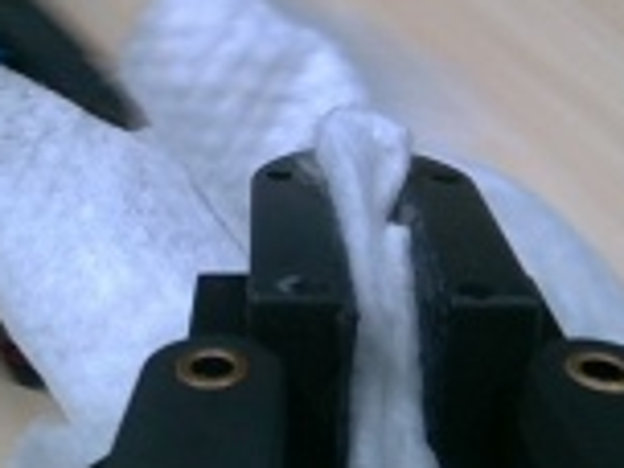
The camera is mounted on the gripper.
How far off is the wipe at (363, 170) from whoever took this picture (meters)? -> 0.105 meters.
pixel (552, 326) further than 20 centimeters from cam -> Nope.
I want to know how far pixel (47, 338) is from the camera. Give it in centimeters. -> 10.7 centimeters.
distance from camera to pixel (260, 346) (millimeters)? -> 77 millimeters.
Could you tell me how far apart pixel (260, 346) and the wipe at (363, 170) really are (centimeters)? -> 3.5 centimeters.
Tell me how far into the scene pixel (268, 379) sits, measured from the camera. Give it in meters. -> 0.069 meters.
